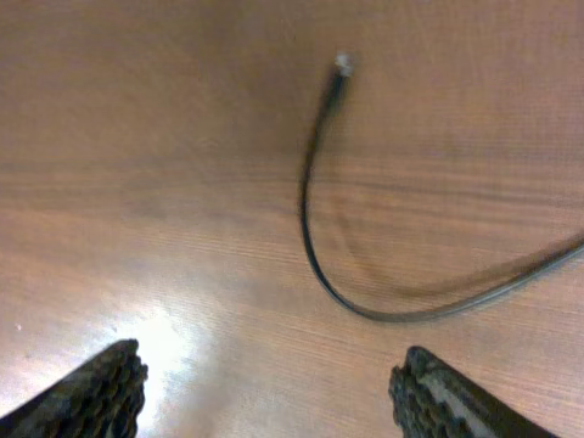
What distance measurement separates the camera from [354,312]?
0.224 m

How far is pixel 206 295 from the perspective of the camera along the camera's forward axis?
27.2 centimetres

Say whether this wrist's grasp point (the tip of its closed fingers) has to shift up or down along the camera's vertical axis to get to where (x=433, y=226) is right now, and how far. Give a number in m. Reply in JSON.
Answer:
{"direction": "up", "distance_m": 0.031}

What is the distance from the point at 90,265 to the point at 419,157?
10.76 inches

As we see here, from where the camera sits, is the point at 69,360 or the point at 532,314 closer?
the point at 532,314

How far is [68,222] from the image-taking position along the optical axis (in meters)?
0.334

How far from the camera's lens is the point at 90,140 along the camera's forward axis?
0.317m

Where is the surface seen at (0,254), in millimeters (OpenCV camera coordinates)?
(-299, 37, 387)

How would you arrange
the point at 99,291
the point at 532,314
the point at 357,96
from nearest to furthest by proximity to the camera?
the point at 532,314 → the point at 357,96 → the point at 99,291

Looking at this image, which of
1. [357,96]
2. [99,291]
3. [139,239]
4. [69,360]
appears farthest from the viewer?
[69,360]

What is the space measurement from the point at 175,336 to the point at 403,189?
0.630 feet

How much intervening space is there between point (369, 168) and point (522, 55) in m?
0.086

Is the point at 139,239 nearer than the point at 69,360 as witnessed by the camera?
Yes

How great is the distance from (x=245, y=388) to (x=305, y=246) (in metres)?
0.109

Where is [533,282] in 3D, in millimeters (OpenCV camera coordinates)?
(112, 30, 187)

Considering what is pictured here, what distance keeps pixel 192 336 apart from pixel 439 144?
0.205 metres

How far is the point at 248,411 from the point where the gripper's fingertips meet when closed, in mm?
193

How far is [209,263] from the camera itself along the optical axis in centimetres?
26.9

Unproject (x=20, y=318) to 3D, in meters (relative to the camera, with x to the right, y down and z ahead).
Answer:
(-0.271, 0.099, 0.377)

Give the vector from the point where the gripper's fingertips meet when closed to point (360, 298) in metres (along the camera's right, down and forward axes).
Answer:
(0.043, 0.010, 0.129)

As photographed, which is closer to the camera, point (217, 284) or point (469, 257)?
point (469, 257)

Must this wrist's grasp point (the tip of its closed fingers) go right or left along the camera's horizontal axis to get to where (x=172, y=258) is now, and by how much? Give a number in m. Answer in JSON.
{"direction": "left", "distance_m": 0.083}

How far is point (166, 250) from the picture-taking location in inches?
11.27

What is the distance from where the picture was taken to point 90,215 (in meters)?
0.322

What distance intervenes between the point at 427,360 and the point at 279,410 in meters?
0.196

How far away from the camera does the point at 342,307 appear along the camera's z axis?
229 millimetres

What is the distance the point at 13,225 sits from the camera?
37.3 centimetres
